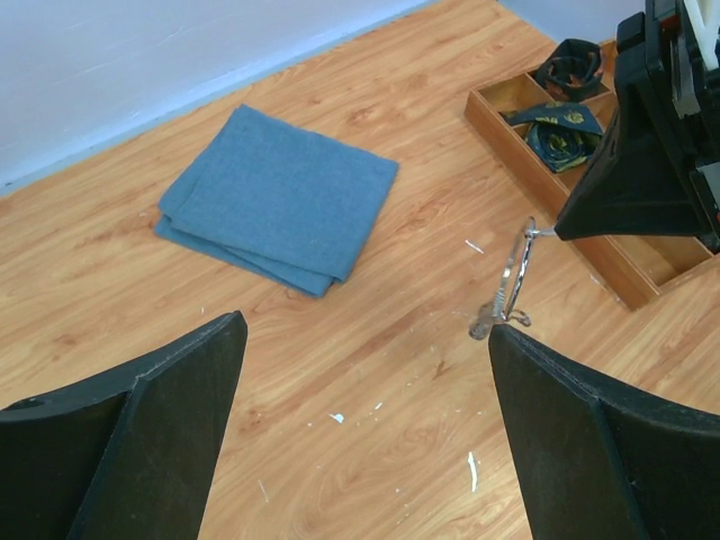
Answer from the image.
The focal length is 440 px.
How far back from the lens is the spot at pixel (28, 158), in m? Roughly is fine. 0.57 m.
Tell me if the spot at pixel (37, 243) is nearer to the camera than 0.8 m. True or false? True.
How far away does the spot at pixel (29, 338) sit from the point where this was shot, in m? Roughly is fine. 0.47 m.
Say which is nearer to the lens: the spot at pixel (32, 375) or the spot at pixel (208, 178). The spot at pixel (32, 375).
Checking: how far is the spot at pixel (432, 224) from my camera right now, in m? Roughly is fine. 0.54 m.
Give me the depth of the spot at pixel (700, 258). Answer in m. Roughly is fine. 0.48 m.
